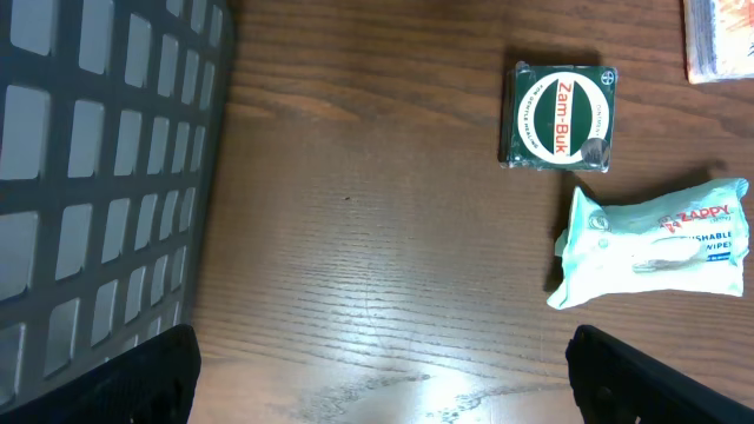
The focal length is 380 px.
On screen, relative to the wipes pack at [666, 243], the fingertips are lower.
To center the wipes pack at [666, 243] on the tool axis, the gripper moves 17.1 centimeters to the right and 4.3 centimeters down.
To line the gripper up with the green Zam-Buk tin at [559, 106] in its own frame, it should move 11.0 centimeters to the right and 2.8 centimeters up.
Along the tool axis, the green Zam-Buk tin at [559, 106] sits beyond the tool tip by 16.6 centimeters.
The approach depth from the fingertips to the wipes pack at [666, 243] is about 12.3 centimeters.
